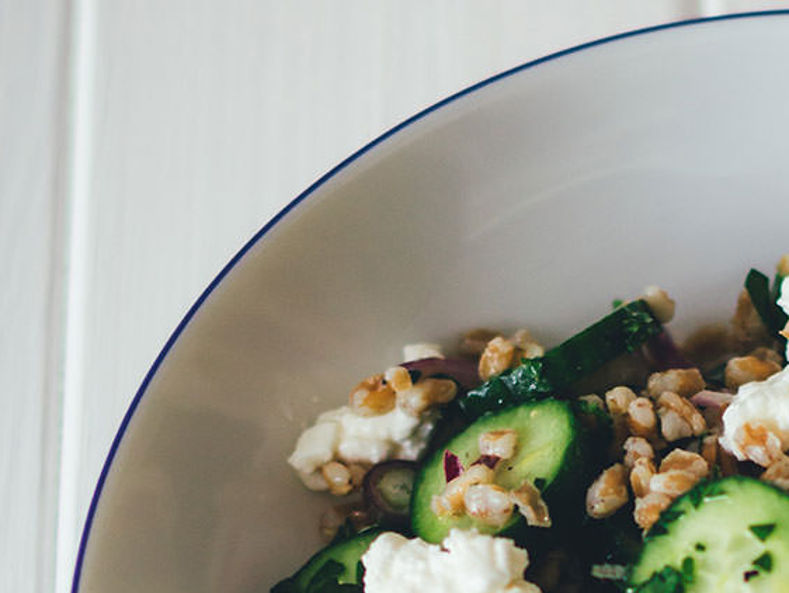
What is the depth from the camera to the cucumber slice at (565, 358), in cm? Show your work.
Edges: (466, 421), (672, 308)
Actual size across the line of sight ~ 4.2 cm
Apparent size = sqrt((672 - 466)**2 + (421 - 308)**2) = 235 px
Focal length ~ 3020 px
Distance = focal length * actual size / apparent size = 3020 * 4.2 / 235 = 54.0 cm
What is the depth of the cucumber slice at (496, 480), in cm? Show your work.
Edges: (418, 474), (578, 474)
Actual size across the line of sight ~ 2.8 cm
Apparent size = 578 - 418 = 160 px
Distance = focal length * actual size / apparent size = 3020 * 2.8 / 160 = 52.9 cm
